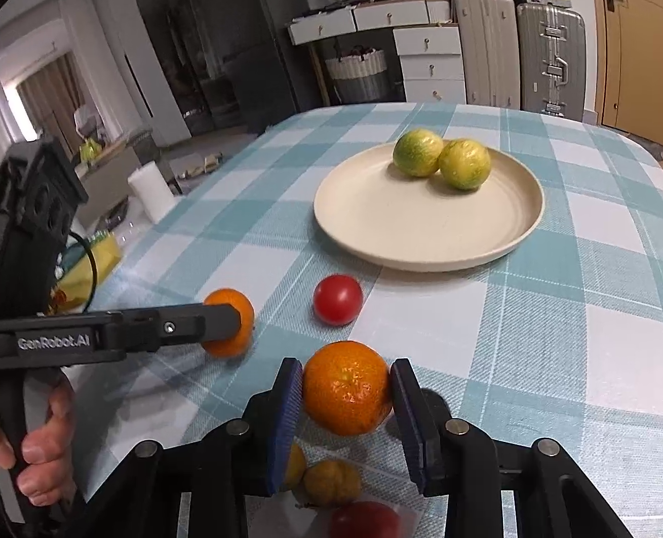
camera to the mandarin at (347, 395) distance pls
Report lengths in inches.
4.6 in.
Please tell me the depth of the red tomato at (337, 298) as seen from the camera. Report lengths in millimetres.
193 mm.
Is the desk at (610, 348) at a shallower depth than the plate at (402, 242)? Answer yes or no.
Yes.
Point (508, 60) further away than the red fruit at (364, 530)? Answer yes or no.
Yes.
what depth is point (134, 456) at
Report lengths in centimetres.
6.0 cm.
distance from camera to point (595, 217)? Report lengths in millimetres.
218 mm.
